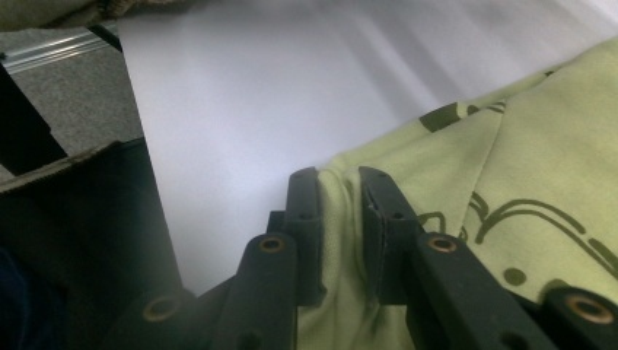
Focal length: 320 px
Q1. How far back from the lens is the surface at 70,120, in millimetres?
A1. 930 mm

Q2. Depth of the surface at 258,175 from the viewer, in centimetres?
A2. 12.8 cm

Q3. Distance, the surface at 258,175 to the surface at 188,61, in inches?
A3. 2.8 in

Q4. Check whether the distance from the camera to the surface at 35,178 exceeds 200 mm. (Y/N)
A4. Y

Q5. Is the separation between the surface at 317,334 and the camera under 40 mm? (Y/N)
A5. N

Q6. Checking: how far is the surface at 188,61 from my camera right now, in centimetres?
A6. 15.1 cm

